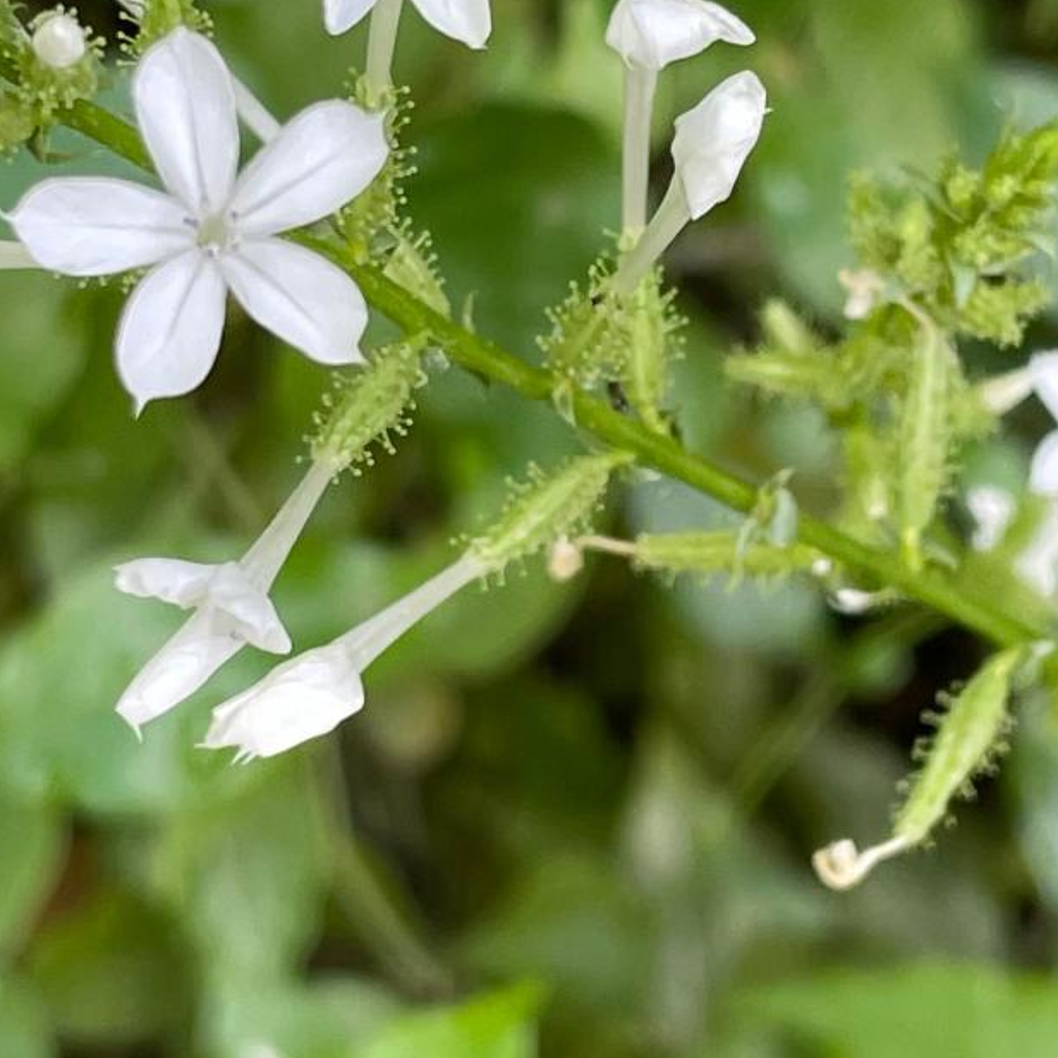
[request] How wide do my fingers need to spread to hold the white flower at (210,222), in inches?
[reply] 0.7 in
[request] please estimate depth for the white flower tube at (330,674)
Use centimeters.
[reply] 16.0 cm
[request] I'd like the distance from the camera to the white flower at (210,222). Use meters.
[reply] 0.147 m
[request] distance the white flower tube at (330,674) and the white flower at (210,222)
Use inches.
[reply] 1.1 in
